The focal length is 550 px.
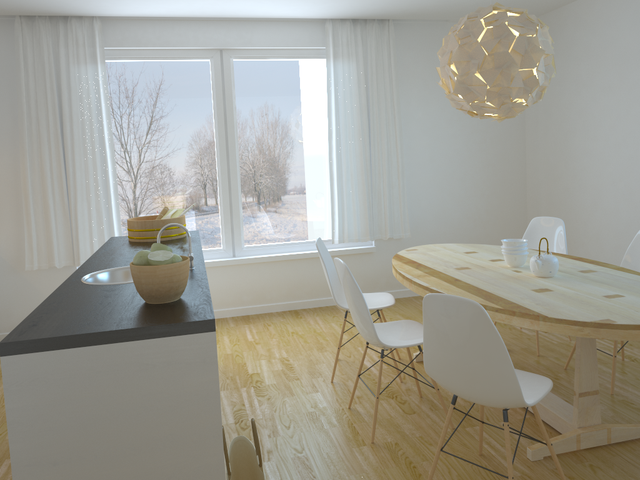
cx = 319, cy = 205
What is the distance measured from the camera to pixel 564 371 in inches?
138

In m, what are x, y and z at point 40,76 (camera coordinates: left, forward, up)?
(2.32, 4.59, 1.07)

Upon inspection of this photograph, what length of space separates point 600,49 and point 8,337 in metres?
4.77

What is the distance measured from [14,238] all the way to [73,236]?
1.66ft

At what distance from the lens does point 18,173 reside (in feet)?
15.3

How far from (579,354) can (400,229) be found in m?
2.89

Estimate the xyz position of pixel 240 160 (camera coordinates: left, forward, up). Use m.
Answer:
(0.74, 5.17, 0.42)

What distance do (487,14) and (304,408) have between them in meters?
2.39

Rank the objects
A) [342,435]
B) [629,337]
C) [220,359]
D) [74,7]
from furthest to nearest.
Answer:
[74,7]
[220,359]
[342,435]
[629,337]

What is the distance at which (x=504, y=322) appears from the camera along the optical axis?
2.44 metres

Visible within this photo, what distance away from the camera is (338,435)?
2845mm

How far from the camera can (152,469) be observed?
1684mm

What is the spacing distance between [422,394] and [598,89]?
3093 mm

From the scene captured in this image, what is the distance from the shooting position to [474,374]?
2.06m

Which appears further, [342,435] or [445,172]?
[445,172]

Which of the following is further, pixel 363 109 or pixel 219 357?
pixel 363 109

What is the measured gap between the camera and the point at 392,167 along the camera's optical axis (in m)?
5.36

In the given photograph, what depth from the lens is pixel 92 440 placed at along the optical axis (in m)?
1.64

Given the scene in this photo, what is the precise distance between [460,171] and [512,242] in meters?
2.45

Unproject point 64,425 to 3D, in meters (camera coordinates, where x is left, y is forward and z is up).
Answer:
(0.75, 1.62, -0.64)

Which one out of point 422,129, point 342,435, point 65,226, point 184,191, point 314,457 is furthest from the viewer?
point 422,129

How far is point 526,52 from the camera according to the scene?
9.21ft

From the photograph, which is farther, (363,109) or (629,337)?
(363,109)
